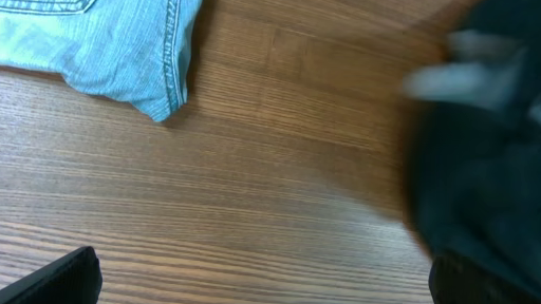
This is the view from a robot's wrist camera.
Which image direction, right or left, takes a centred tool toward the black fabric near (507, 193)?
right
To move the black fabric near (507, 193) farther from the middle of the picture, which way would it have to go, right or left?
right
